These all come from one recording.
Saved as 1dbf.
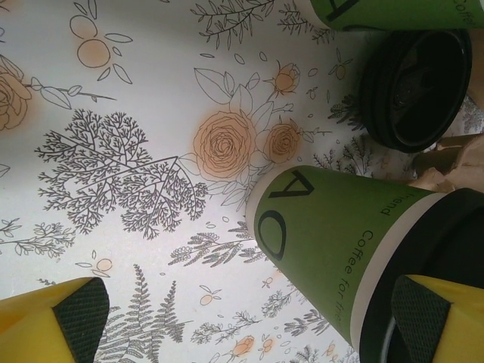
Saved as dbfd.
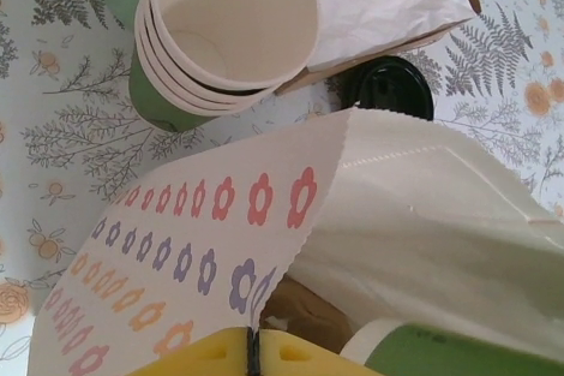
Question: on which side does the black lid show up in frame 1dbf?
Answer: right

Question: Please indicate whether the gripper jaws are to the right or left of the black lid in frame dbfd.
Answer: left

